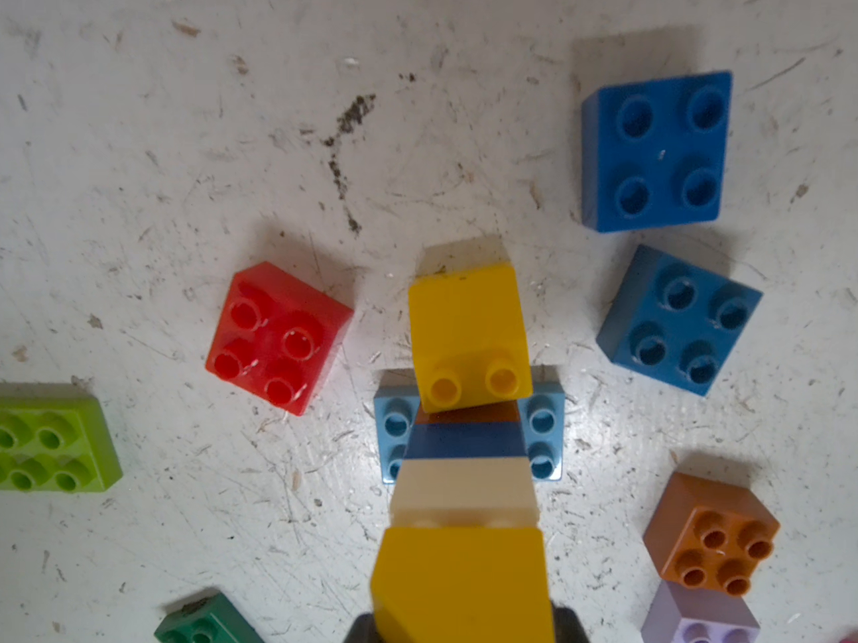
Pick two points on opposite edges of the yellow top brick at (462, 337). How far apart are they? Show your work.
Real size ≈ 3.1 cm
Opposite edges: (412, 346), (524, 328)
Apparent size = √((524 - 412)² + (346 - 328)²) = 113 px
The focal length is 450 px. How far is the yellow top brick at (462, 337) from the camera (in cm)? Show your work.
Depth = focal length · real size / apparent size = 450 · 3.1 / 113 = 12.3 cm
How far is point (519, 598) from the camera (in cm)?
7.7
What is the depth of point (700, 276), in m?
0.126
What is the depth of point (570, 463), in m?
0.169
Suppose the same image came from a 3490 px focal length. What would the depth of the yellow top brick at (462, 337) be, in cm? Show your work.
Depth = focal length · real size / apparent size = 3490 · 3.1 / 113 = 95.7 cm
